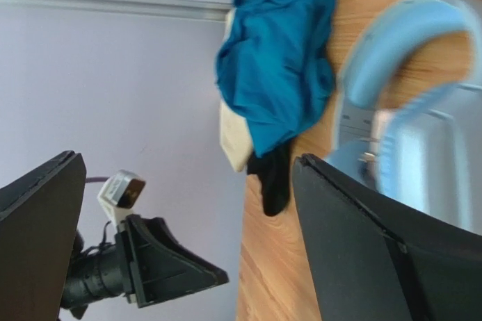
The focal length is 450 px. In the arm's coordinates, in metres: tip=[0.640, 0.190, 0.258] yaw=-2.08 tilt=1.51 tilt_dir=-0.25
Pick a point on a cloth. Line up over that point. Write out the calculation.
Cloth: at (275, 74)
Spot straight below the gripper: right of the picture
Gap right in the picture ≈ -0.325 m
Gap up in the picture ≈ 0.217 m
Picture right, in the arm's axes = (cos(yaw), sin(yaw)) = (cos(-2.08), sin(-2.08)) = (-0.487, -0.873)
Picture up, in the arm's axes = (-sin(yaw), cos(yaw)) = (0.873, -0.487)
Move = gap right · picture right + gap up · picture up = -0.325 · (-0.487, -0.873) + 0.217 · (0.873, -0.487) = (0.348, 0.178) m
New position = tip + move = (0.640, 0.190) + (0.348, 0.178) = (0.988, 0.368) m
Distance to move = √(0.348² + 0.178²) = 0.391 m
Already lined up (within 0.02 m)? 0.391 ≥ 0.02, so no
